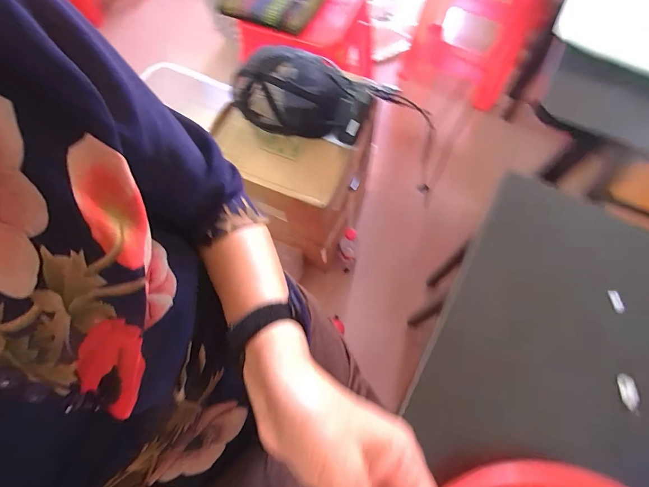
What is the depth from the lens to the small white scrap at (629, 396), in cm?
26.3
